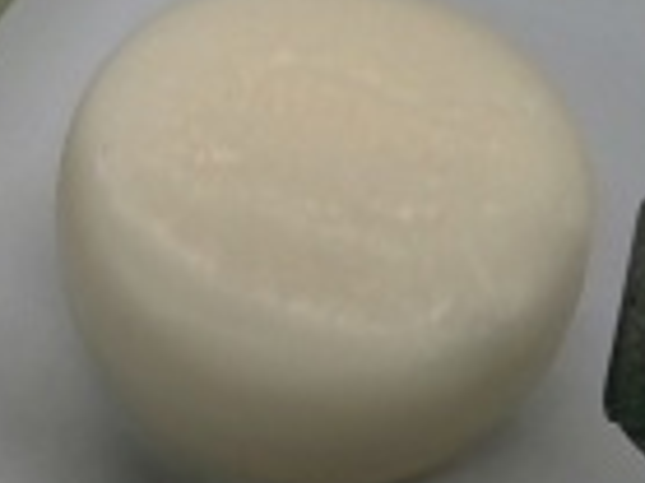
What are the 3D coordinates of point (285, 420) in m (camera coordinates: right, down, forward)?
(-0.005, 0.020, 0.113)

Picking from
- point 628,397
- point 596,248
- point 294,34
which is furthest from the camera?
point 596,248

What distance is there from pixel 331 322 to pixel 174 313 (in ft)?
0.06

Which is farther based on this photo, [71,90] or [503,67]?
[71,90]

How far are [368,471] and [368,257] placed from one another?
0.03 meters

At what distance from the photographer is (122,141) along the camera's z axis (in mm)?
119

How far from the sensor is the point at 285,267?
11.3 centimetres

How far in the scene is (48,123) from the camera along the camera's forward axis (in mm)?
163

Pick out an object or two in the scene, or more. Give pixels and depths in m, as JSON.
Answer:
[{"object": "soap", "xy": [317, 220], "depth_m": 0.117}]

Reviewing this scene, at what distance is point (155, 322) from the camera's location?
4.35 inches

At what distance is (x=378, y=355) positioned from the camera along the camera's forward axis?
11.1cm

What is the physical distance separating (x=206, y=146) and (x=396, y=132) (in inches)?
0.90

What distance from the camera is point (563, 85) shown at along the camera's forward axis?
0.18 metres

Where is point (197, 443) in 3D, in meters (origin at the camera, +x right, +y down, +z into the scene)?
(-0.015, 0.024, 0.122)

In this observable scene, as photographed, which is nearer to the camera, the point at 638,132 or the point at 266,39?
the point at 266,39

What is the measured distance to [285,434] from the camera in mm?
115

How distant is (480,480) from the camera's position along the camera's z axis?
0.14m
